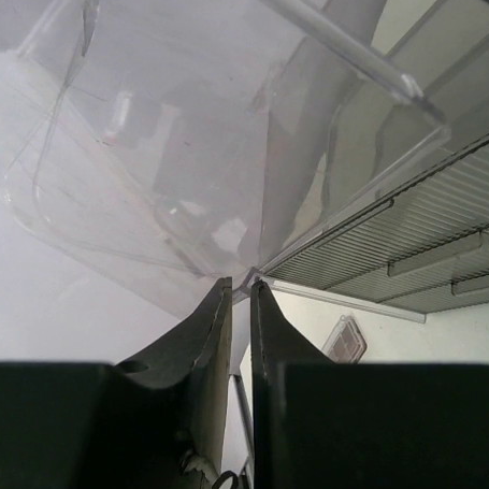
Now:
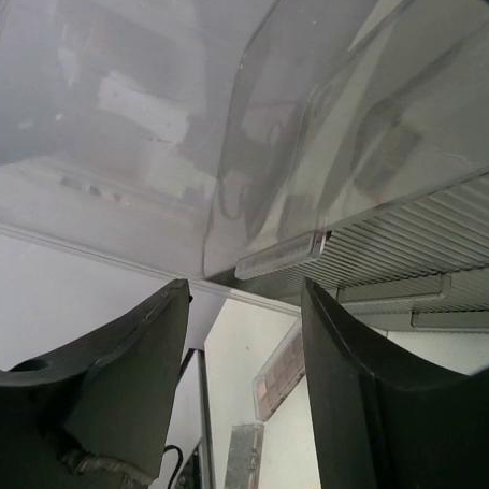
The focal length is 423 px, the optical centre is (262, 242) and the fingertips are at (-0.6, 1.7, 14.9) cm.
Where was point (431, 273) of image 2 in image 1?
[465, 234]
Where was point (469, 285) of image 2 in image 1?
out of view
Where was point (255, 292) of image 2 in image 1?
[307, 284]
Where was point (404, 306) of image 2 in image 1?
[445, 275]
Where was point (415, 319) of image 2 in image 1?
[455, 289]
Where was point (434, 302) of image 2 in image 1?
[470, 265]
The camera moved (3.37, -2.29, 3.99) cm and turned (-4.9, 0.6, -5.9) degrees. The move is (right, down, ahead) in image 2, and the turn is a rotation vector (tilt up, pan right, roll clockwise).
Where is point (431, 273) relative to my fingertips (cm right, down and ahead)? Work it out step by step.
Same point in image 1: (465, 234)
Lens distortion: small
With the camera's turn undone = (465, 234) rotated by (4.9, -0.6, 5.9) degrees = (462, 219)
Parallax in y = 219 - 273 = -54 px
Pixels from centre = 219 - 242 = -23 px
Depth = (focal length * move down - pixels from centre * move ahead) / parallax = (423 * (-2.29) - (-23) * 3.99) / (-54) = (-968.67 - (-91.77)) / (-54) = -876.9 / (-54) = 16.2 cm
Right of the camera = (x - centre x) * depth / focal length = (431 - 262) * 16.2 / 423 = 6.5 cm
Down from the camera = (y - centre y) * depth / focal length = (273 - 242) * 16.2 / 423 = 1.2 cm
Offset = (right, down, depth) - fingertips = (6.5, 1.2, 16.2) - (-0.6, 1.7, 14.9) = (7.1, -0.5, 1.3) cm
Between the fingers? no
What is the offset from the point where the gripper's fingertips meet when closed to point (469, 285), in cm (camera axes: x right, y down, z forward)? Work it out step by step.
Same point in image 1: out of view, so can't triangulate
Estimated depth ~ 15.9 cm
Right of the camera = (x - centre x) * depth / focal length = (469 - 262) * 15.9 / 423 = 7.8 cm
Down from the camera = (y - centre y) * depth / focal length = (285 - 242) * 15.9 / 423 = 1.6 cm
Offset = (right, down, depth) - fingertips = (7.8, 1.6, 15.9) - (-0.6, 1.7, 14.9) = (8.4, -0.1, 1.0) cm
Between the fingers? no
